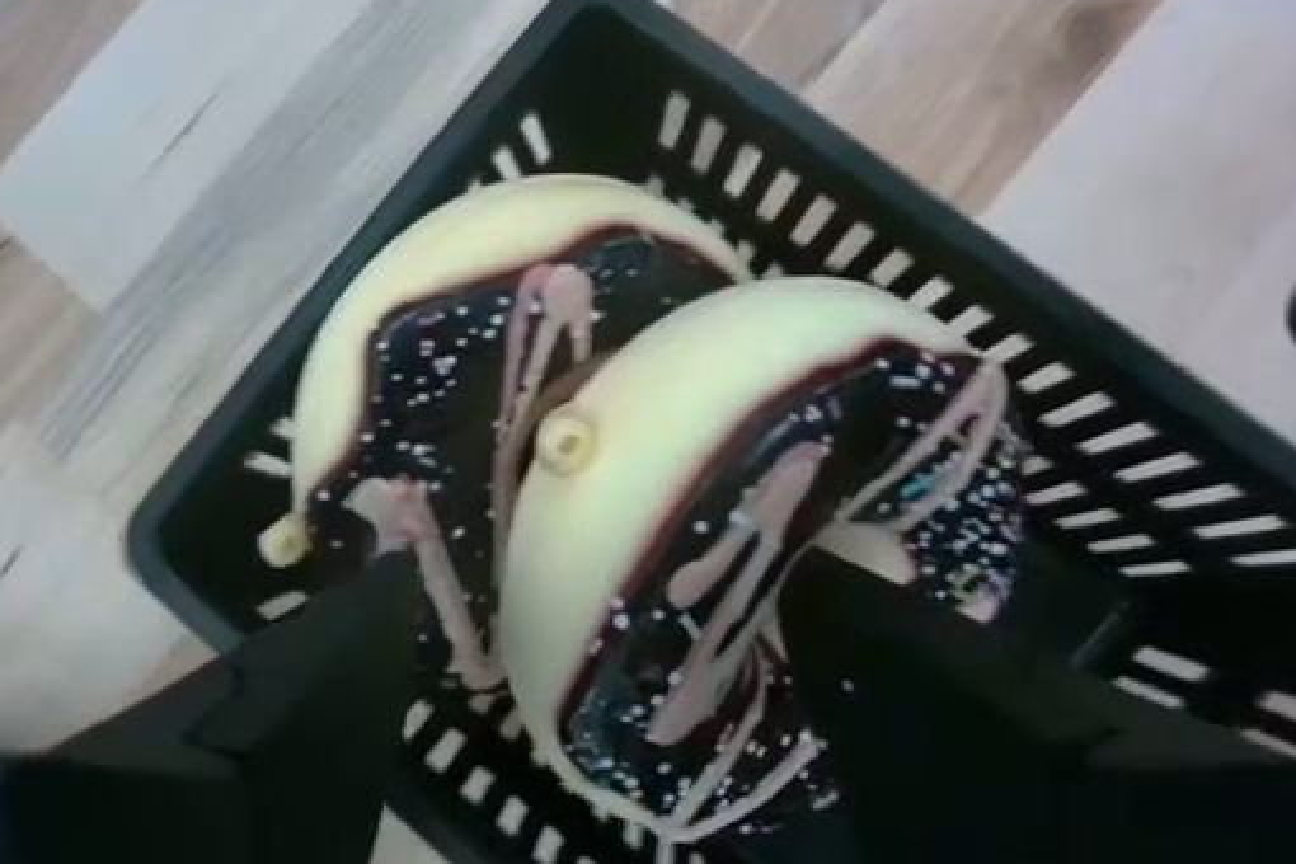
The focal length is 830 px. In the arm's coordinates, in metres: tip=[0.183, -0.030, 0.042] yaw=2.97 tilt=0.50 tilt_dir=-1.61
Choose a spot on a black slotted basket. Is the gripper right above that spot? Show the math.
Black slotted basket: at (1139, 484)
Where the gripper would land: (610, 582)
Offset right in the image: about 0.080 m
Offset up in the image: about 0.014 m
Image right, in the arm's axes = (cos(yaw), sin(yaw)) = (cos(2.97), sin(2.97)) = (-0.985, 0.171)
Image up, in the arm's axes = (-sin(yaw), cos(yaw)) = (-0.171, -0.985)
Move = offset right * image right + offset up * image up = 0.080 * (-0.985, 0.171) + 0.014 * (-0.171, -0.985) = (-0.081, 0.000) m
Goal = tip + move = (0.183, -0.030) + (-0.081, 0.000) = (0.102, -0.030) m
Length of the move = sqrt((-0.081)^2 + 0.000^2) = 0.081 m
Lined up (within 0.02 m)? 0.081 >= 0.02, so no
